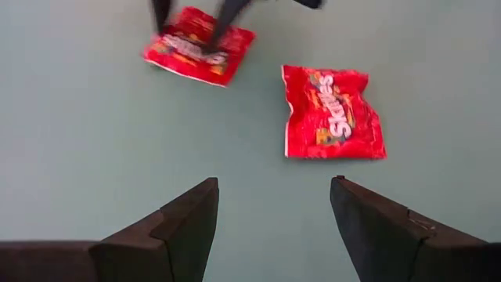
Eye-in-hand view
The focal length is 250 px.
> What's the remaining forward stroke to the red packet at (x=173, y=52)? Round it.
I'd say 12 centimetres.
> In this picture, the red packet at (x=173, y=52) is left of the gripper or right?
Left, I think.
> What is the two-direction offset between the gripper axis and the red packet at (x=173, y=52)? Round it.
You'd move 8 centimetres left and 6 centimetres up.
